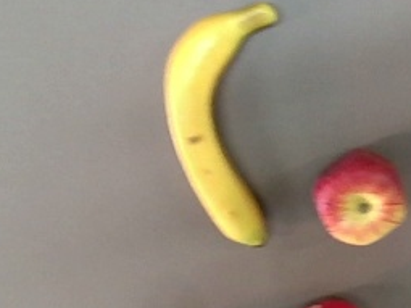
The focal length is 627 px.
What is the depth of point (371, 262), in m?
0.541
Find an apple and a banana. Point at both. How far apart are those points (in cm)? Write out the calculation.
Apple: at (361, 199), depth ≈ 45.4 cm
Banana: at (205, 122), depth ≈ 47.1 cm
Gap in the image plane ≈ 12.9 cm
Depth gap = 47.1 - 45.4 = 1.7 cm
Total distance = √(gap in the image plane² + depth gap²) = √(12.9² + 1.7²) = 13.0 cm
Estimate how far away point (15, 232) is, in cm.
54.9
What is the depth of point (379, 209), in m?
0.456
